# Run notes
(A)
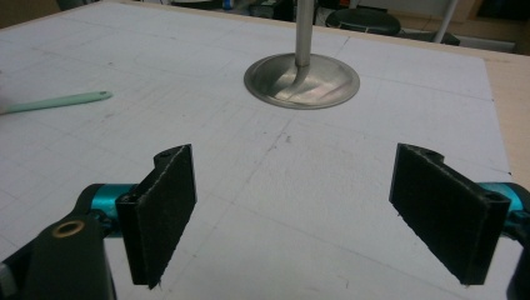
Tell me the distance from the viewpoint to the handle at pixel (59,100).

approximately 31.7 cm

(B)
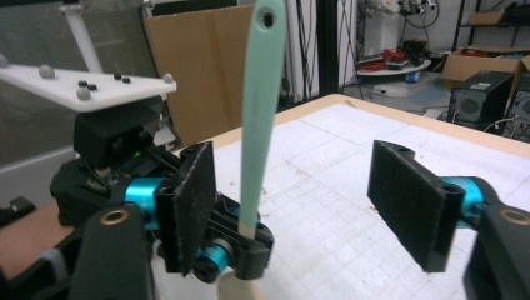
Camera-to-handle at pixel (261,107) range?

approximately 10.9 cm

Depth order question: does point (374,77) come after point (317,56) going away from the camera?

yes

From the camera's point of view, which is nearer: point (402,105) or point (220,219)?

point (220,219)

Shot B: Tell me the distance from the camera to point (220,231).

approximately 15.2 cm

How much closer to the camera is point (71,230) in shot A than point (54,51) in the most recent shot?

184.3 cm

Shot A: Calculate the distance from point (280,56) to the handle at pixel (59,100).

approximately 28.4 cm

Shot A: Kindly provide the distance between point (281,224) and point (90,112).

approximately 25.5 cm

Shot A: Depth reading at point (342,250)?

approximately 18.2 cm

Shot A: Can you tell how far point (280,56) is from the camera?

approximately 38.7 cm

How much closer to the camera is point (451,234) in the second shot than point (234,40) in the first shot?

38.7 cm

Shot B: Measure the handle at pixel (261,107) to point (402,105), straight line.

approximately 232.9 cm

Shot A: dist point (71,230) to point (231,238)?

approximately 13.9 cm

